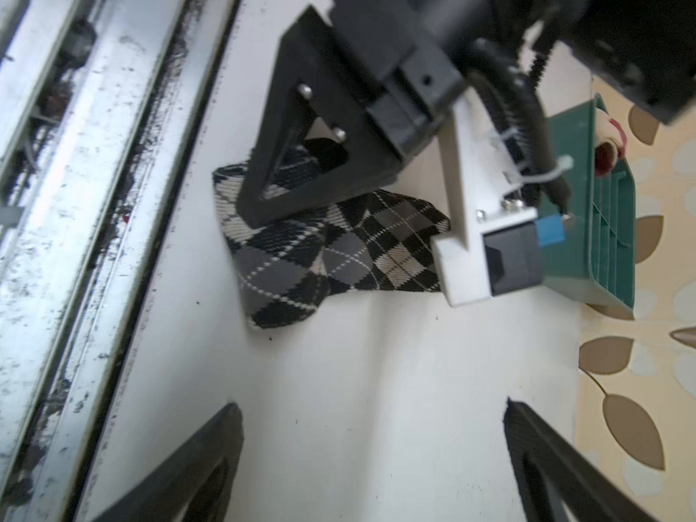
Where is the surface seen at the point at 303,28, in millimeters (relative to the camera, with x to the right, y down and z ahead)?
(-16, -83, 111)

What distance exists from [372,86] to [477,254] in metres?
0.077

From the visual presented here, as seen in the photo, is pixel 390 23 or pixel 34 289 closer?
pixel 390 23

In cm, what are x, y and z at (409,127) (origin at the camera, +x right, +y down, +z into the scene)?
(2.1, -4.3, 9.8)

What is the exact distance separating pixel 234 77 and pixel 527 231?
17.0 centimetres

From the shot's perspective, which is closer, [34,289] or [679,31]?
[679,31]

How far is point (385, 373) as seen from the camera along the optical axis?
0.234 meters

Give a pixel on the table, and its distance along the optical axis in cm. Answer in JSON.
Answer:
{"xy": [399, 353], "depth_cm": 24.3}

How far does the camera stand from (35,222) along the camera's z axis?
4.90 inches

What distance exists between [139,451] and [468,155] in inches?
7.47

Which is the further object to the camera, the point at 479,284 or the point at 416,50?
the point at 479,284

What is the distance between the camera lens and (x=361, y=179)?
12.3 centimetres

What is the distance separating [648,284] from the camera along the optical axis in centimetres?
50.8

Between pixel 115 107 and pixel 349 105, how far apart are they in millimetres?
105

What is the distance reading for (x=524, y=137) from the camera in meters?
0.108

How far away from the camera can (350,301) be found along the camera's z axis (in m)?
0.214

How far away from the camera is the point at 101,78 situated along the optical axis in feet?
0.442

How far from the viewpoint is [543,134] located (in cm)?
10.5
